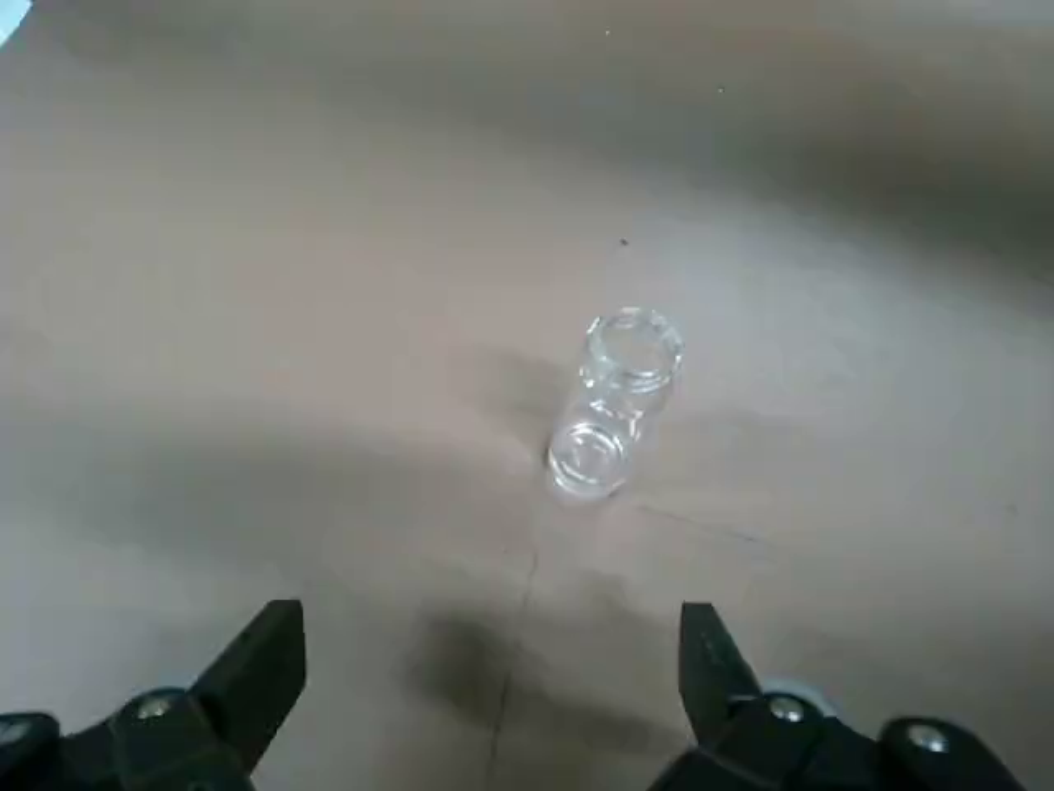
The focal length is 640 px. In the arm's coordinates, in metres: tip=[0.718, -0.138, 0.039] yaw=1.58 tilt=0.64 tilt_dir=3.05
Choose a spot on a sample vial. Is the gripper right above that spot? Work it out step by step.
Sample vial: at (615, 404)
Going straight down, the gripper lands at: (494, 638)
Gap right in the image ≈ 0.037 m
Gap up in the image ≈ 0.069 m
Image right, in the arm's axes = (cos(yaw), sin(yaw)) = (cos(1.58), sin(1.58)) = (-0.009, 1.000)
Image up, in the arm's axes = (-sin(yaw), cos(yaw)) = (-1.000, -0.009)
Move = gap right × image right + gap up × image up = 0.037 × (-0.009, 1.000) + 0.069 × (-1.000, -0.009) = (-0.069, 0.036) m
Target = tip + move = (0.718, -0.138) + (-0.069, 0.036) = (0.649, -0.102) m
Length of the move = √((-0.069)² + 0.036²) = 0.078 m
Lined up (within 0.02 m)? 0.078 ≥ 0.02, so no
